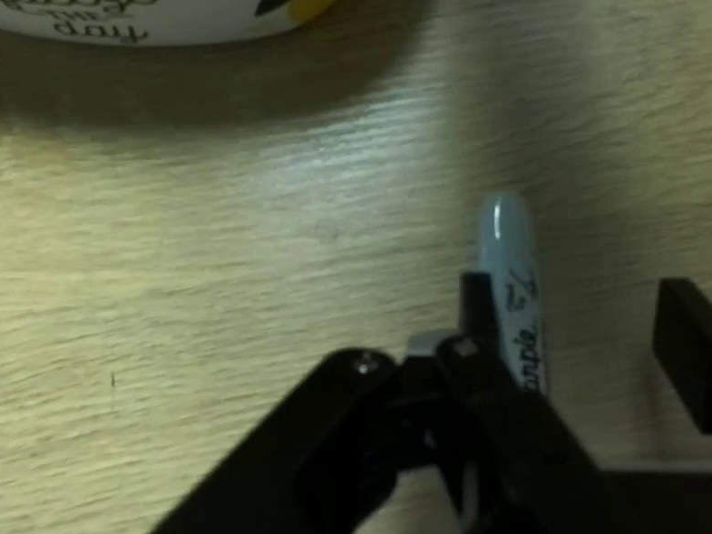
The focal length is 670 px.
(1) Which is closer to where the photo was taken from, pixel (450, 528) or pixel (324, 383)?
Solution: pixel (324, 383)
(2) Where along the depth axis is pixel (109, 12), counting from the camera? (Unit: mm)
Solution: 181mm
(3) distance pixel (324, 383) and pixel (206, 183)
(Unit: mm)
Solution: 114mm
